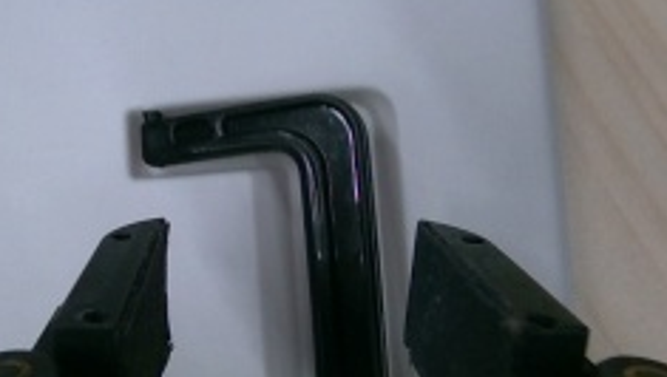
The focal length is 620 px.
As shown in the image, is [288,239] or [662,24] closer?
[288,239]

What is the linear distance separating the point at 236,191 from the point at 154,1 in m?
0.047

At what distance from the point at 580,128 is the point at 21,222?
0.458 ft

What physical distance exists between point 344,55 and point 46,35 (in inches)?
2.68

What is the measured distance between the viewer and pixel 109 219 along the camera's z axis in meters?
0.133

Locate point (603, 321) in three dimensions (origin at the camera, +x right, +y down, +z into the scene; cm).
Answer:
(6.7, 3.4, 16.6)

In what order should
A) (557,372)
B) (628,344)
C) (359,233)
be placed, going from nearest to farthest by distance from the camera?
(557,372)
(359,233)
(628,344)

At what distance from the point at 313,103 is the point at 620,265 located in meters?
0.092

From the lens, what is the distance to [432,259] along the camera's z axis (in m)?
0.095

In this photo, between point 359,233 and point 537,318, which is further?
point 359,233

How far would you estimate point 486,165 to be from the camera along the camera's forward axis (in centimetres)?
13.8

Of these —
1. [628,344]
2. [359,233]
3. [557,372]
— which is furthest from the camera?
[628,344]

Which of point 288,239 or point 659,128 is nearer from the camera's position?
point 288,239

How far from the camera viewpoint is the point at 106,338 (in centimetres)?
6.7

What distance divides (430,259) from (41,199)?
0.089m

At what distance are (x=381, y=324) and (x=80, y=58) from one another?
0.089m

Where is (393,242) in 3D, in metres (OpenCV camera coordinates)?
(0.012, 0.012, 0.136)

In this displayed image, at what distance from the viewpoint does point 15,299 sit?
13.0cm

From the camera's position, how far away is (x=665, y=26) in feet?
0.564

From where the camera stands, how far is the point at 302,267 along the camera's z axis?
0.435ft

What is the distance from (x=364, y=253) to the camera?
13.0 centimetres

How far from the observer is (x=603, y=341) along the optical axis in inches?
6.53

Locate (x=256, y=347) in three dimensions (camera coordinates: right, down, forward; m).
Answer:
(-0.017, 0.035, 0.133)
